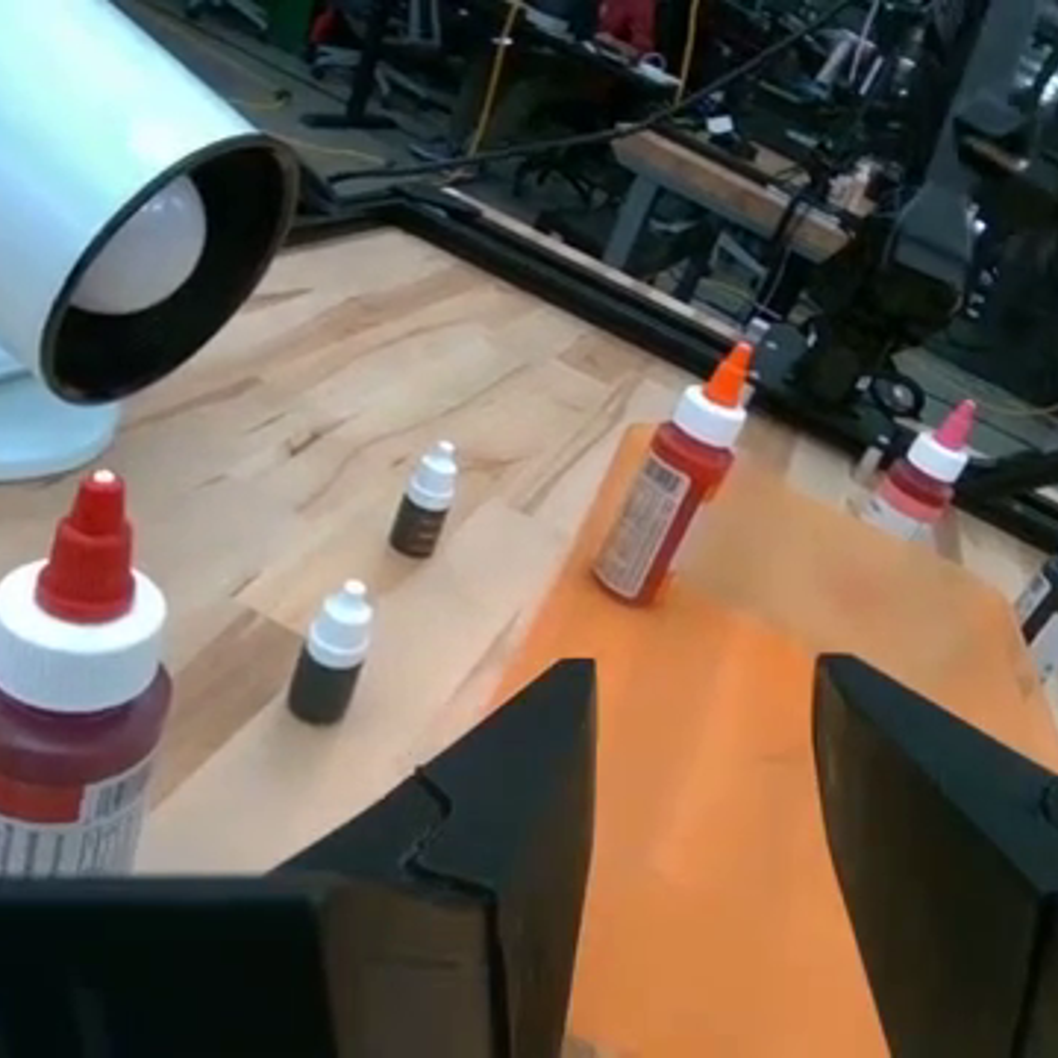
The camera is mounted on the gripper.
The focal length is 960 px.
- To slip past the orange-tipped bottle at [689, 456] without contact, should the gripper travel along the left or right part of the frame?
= left
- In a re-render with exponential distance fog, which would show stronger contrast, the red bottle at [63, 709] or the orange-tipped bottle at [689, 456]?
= the red bottle
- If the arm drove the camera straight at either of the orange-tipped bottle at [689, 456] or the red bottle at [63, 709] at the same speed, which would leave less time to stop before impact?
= the red bottle
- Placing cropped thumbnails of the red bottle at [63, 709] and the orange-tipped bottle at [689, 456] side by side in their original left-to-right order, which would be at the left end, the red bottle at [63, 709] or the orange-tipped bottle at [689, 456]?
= the red bottle
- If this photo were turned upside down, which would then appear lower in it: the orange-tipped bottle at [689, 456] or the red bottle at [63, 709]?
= the orange-tipped bottle
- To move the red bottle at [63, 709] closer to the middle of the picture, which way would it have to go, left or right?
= right
